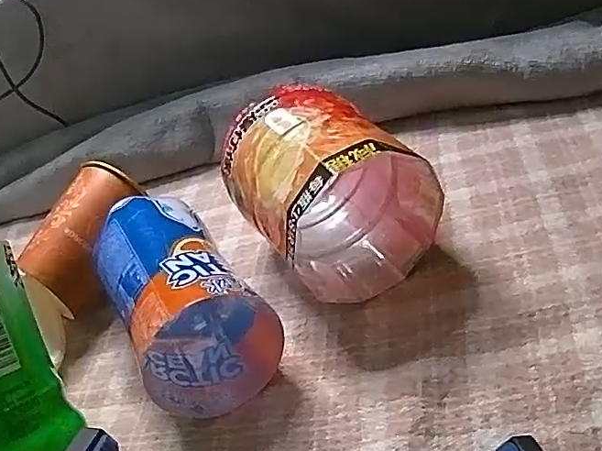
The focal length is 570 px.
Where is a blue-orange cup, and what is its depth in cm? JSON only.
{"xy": [192, 307], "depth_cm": 21.9}
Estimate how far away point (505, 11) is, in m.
0.36
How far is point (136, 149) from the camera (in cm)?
42.2
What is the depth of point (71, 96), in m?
0.44
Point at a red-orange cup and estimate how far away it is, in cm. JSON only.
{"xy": [334, 197], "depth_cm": 23.3}
